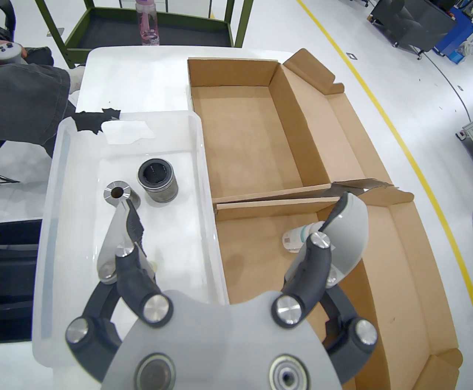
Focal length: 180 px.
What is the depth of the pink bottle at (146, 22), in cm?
71.0
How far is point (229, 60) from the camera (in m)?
0.38
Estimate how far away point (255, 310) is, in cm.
5.7
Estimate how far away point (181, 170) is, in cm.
34.4
